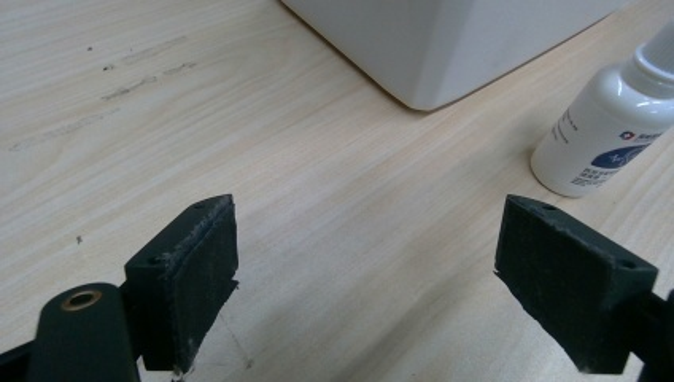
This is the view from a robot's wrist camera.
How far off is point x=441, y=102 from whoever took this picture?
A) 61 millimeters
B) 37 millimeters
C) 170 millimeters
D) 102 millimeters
C) 170 millimeters
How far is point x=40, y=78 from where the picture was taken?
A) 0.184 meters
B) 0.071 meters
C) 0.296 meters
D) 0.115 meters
A) 0.184 meters
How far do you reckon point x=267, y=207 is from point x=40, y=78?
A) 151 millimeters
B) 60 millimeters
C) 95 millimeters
A) 151 millimeters
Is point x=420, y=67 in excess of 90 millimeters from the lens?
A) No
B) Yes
B) Yes
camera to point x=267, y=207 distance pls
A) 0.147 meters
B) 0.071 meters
A) 0.147 meters
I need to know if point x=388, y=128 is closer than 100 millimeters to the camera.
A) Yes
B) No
B) No
